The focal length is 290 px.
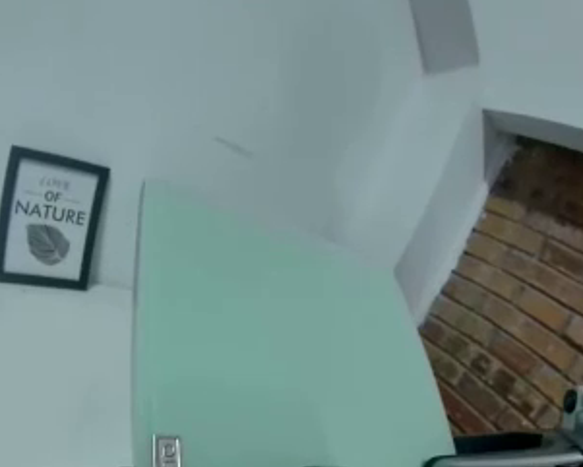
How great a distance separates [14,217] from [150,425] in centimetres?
44.3

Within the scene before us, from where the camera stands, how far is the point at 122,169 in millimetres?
436

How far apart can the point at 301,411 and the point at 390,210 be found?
2.173 feet

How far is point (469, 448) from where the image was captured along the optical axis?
18.5cm

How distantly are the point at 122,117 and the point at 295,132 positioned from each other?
315mm

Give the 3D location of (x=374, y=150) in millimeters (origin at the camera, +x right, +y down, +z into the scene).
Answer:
(196, -198, 731)

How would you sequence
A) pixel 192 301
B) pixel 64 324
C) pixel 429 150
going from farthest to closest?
pixel 429 150
pixel 64 324
pixel 192 301

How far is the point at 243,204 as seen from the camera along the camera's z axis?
1.895ft

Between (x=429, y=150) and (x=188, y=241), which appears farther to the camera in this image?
(x=429, y=150)

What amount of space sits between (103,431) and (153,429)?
0.228 meters

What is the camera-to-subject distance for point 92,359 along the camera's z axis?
0.274m

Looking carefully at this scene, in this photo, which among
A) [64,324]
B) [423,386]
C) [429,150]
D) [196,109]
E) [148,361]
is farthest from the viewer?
[429,150]

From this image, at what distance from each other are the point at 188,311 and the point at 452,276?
79.7 centimetres

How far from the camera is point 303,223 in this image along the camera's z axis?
2.210 feet

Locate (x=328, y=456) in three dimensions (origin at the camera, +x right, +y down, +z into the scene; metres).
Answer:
(0.019, 0.084, 0.094)

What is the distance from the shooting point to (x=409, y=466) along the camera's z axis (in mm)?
118

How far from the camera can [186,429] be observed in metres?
0.072

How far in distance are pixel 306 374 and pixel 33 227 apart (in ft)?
1.485

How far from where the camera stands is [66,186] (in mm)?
373

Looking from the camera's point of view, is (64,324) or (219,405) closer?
(219,405)

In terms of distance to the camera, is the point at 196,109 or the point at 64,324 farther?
the point at 196,109

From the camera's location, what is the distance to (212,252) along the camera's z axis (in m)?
0.117

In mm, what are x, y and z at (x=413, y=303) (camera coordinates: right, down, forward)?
(314, 162, 741)
